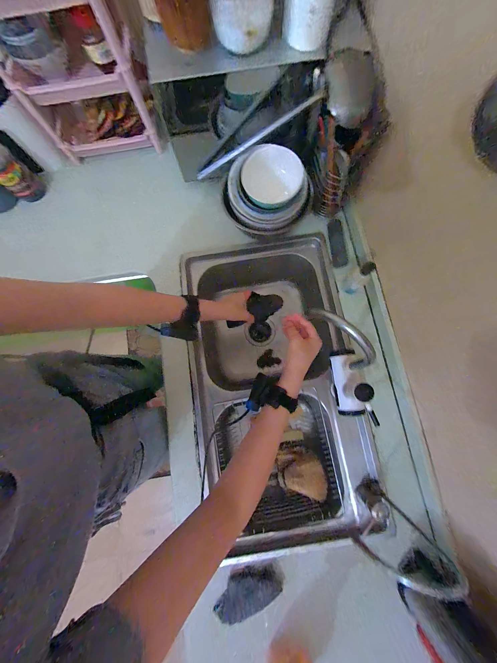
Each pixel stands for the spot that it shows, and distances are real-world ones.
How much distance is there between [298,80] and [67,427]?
31.32 inches

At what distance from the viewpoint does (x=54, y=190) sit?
78.7cm

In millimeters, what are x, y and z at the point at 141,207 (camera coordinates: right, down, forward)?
(-409, -471, 878)

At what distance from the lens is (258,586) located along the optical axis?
0.495m

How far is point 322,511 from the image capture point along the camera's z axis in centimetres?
54.9

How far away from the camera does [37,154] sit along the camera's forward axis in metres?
0.685

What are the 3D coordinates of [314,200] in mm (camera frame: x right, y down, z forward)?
(178, -351, 619)

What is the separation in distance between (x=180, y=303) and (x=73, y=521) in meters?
0.317

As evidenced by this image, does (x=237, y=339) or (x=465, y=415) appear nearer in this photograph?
(x=465, y=415)

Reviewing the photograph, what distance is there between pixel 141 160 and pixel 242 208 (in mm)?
450

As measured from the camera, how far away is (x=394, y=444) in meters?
0.545

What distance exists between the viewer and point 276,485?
599 millimetres

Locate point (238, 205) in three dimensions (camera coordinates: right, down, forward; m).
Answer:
(-0.025, -0.327, 0.600)

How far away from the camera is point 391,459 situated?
535 millimetres

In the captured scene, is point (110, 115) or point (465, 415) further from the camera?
point (110, 115)

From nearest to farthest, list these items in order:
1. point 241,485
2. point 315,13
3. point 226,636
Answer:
point 241,485, point 315,13, point 226,636

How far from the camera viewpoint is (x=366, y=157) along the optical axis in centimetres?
51.6

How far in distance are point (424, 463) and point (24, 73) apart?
4.337 feet

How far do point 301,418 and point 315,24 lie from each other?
0.872 metres

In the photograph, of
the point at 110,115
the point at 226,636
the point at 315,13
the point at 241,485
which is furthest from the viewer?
the point at 110,115

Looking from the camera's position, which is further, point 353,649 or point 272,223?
point 353,649

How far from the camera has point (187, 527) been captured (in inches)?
11.16

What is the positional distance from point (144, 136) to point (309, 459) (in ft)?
3.408
